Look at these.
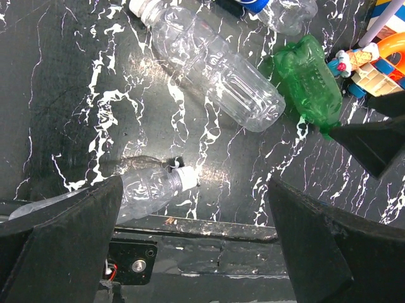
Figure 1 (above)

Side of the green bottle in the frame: right.
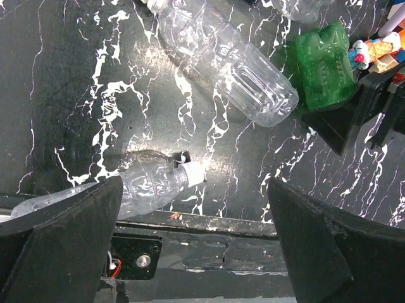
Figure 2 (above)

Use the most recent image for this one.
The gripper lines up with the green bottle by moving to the right.
